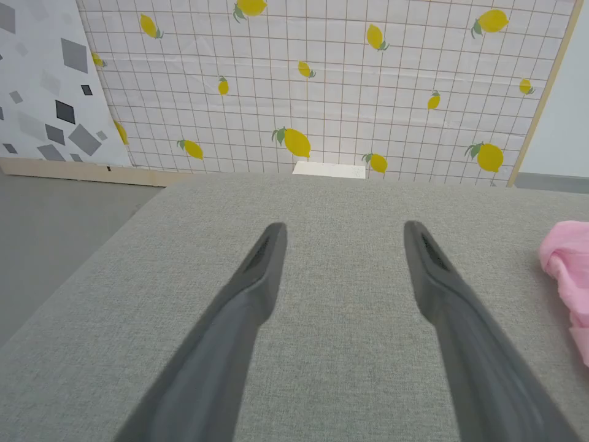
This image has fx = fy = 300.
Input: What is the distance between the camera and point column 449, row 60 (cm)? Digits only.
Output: 64
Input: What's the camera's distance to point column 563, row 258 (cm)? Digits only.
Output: 23
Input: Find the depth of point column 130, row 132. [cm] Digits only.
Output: 92
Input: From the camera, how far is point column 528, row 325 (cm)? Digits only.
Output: 21
